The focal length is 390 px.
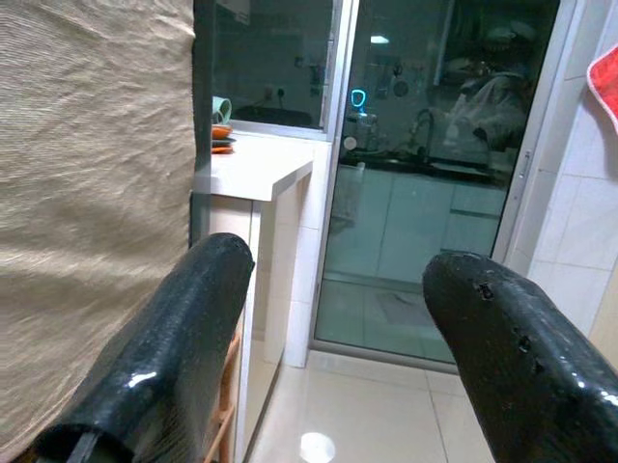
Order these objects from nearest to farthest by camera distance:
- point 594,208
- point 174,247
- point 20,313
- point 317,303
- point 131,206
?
point 20,313 < point 131,206 < point 174,247 < point 594,208 < point 317,303

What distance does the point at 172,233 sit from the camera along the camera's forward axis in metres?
0.466

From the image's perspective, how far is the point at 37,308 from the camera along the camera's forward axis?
0.940ft

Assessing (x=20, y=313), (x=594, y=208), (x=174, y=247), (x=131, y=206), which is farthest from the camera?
(x=594, y=208)

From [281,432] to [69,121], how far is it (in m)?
0.974

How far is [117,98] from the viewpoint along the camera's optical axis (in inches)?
13.14

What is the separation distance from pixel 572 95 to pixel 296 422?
111.7 cm

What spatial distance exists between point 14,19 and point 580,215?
1.196 metres

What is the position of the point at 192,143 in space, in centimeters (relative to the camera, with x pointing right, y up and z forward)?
(-14.1, 10.8, 48.0)

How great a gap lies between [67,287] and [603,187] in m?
1.186

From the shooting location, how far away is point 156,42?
0.377 m

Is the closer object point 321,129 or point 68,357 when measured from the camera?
point 68,357

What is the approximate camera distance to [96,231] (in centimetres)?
33.3

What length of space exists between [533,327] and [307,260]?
1126 mm

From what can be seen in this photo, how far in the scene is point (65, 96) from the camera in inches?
11.09

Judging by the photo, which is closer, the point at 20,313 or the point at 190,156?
the point at 20,313

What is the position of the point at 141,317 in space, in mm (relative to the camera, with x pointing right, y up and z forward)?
(-28, -15, 65)

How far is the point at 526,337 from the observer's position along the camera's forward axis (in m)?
0.064

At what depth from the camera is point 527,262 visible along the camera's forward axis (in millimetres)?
1090

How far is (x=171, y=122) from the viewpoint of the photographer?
0.426m

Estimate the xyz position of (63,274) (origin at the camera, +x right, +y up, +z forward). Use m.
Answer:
(-0.190, -0.034, 0.303)

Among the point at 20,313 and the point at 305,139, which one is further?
the point at 305,139

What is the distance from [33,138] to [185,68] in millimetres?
221
